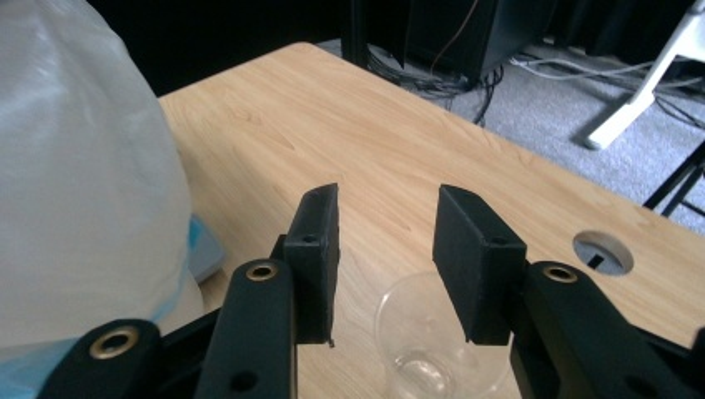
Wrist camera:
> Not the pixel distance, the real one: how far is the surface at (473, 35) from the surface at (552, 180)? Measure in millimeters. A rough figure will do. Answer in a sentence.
As the crow flies, the surface at (473, 35) to the surface at (552, 180) is 1232 millimetres.
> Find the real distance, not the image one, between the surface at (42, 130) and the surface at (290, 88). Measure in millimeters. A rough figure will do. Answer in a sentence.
The actual distance between the surface at (42, 130) and the surface at (290, 88) is close to 439 millimetres.
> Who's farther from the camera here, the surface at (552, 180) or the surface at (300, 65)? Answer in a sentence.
Of the surface at (552, 180) and the surface at (300, 65), the one with the larger depth is the surface at (300, 65).
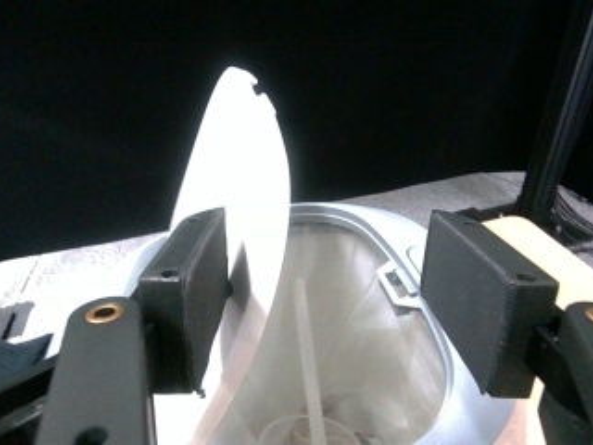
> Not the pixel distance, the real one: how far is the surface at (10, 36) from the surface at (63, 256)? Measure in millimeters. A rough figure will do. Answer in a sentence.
As the crow flies, the surface at (10, 36) to the surface at (63, 256) is 841 millimetres.
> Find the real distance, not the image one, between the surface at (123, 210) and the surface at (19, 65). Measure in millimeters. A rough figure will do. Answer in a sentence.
The actual distance between the surface at (123, 210) and the surface at (19, 65) is close to 498 millimetres.
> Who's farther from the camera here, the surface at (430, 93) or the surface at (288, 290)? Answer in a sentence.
Of the surface at (430, 93) and the surface at (288, 290), the one with the larger depth is the surface at (430, 93).
